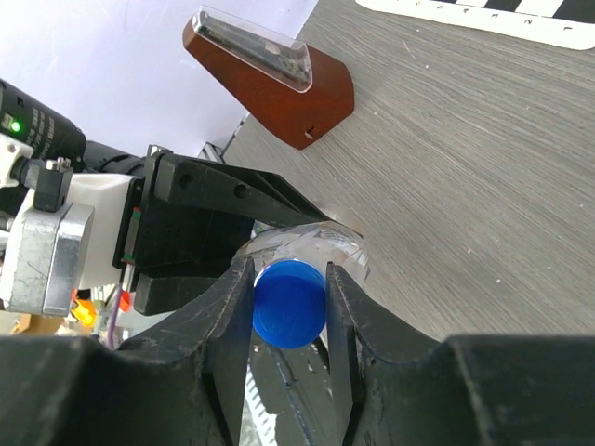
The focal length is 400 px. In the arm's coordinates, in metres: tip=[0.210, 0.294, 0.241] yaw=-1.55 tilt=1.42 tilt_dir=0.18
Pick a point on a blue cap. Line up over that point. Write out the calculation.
Blue cap: pixel (290, 288)
Spot straight below the gripper: (522, 345)
Offset right in the image ≈ 0.002 m
Offset up in the image ≈ -0.008 m, ignoring height (the point only appears above the landing spot because of the viewpoint)
Image right, in the arm's axes = (cos(yaw), sin(yaw)) = (cos(-1.55), sin(-1.55)) = (0.021, -1.000)
Image up, in the arm's axes = (-sin(yaw), cos(yaw)) = (1.000, 0.021)
Move = offset right × image right + offset up × image up = 0.002 × (0.021, -1.000) + (-0.008) × (1.000, 0.021) = (-0.008, -0.002) m
Target = tip + move = (0.210, 0.294) + (-0.008, -0.002) = (0.202, 0.292) m
Distance to move = √((-0.008)² + (-0.002)²) = 0.008 m
Lined up to begin with (within 0.02 m)? 0.008 < 0.02, so yes
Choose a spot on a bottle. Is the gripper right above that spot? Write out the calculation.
Bottle: pixel (290, 318)
Spot straight below the gripper: (522, 345)
Offset right in the image ≈ -0.002 m
Offset up in the image ≈ -0.018 m, ignoring height (the point only appears above the landing spot because of the viewpoint)
Image right, in the arm's axes = (cos(yaw), sin(yaw)) = (cos(-1.55), sin(-1.55)) = (0.021, -1.000)
Image up, in the arm's axes = (-sin(yaw), cos(yaw)) = (1.000, 0.021)
Move = offset right × image right + offset up × image up = -0.002 × (0.021, -1.000) + (-0.018) × (1.000, 0.021) = (-0.018, 0.002) m
Target = tip + move = (0.210, 0.294) + (-0.018, 0.002) = (0.192, 0.296) m
Distance to move = √((-0.018)² + 0.002²) = 0.018 m
Lined up (within 0.02 m)? 0.018 < 0.02, so yes
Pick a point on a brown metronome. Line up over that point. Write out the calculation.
Brown metronome: pixel (290, 84)
Spot straight below the gripper: (522, 345)
Offset right in the image ≈ -0.145 m
Offset up in the image ≈ 0.298 m
Image right, in the arm's axes = (cos(yaw), sin(yaw)) = (cos(-1.55), sin(-1.55)) = (0.021, -1.000)
Image up, in the arm's axes = (-sin(yaw), cos(yaw)) = (1.000, 0.021)
Move = offset right × image right + offset up × image up = -0.145 × (0.021, -1.000) + 0.298 × (1.000, 0.021) = (0.295, 0.151) m
Target = tip + move = (0.210, 0.294) + (0.295, 0.151) = (0.505, 0.445) m
Distance to move = √(0.295² + 0.151²) = 0.331 m
Lined up to begin with (within 0.02 m)? 0.331 ≥ 0.02, so no
